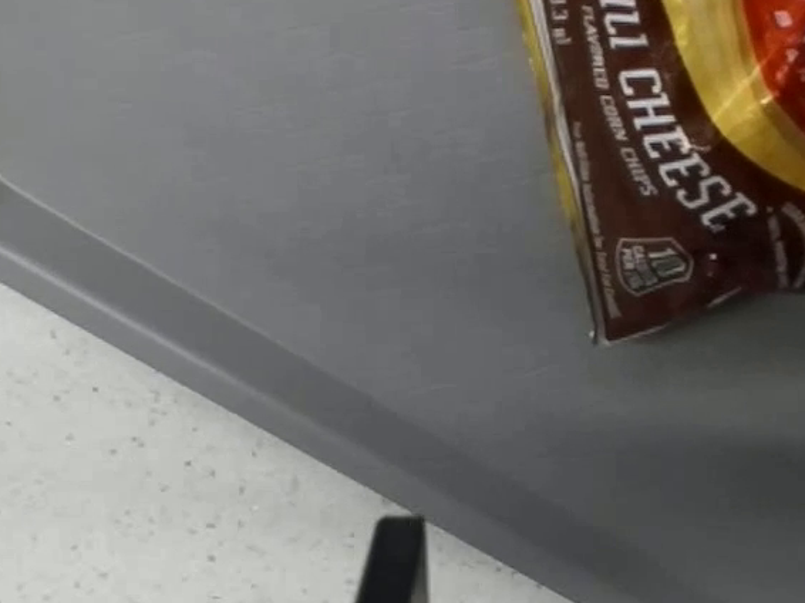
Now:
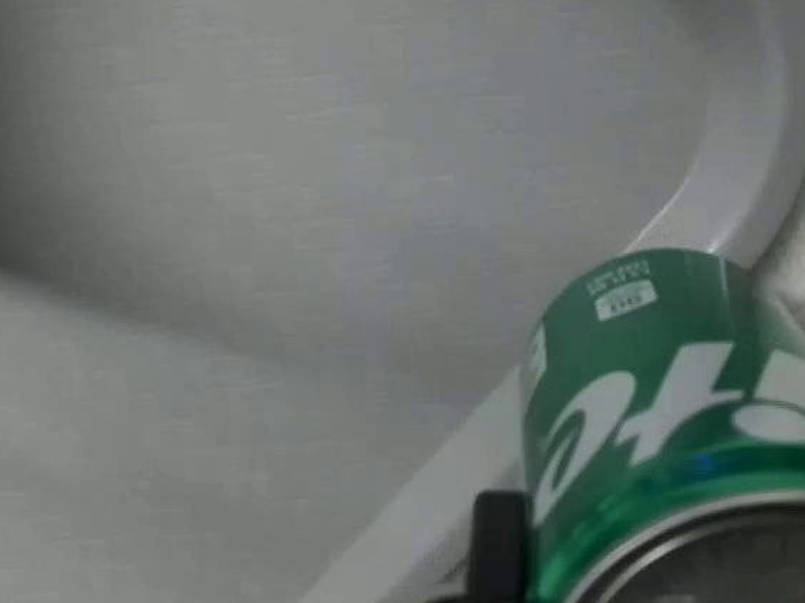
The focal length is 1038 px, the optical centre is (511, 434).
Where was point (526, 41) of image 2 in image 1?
out of view
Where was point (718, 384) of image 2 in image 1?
out of view
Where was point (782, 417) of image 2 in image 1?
out of view
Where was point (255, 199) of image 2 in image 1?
out of view
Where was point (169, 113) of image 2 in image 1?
out of view
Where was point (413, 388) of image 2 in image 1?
out of view
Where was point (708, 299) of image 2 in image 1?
out of view
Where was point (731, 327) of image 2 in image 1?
out of view
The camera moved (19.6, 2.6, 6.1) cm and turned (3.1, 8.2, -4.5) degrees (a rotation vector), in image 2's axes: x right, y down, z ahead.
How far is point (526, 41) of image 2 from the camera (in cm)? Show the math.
Same point in image 1: out of view, so can't triangulate
Estimated depth ≈ 22.2 cm
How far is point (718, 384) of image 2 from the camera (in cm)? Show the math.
Same point in image 1: out of view, so can't triangulate
Estimated depth ≈ 14.5 cm
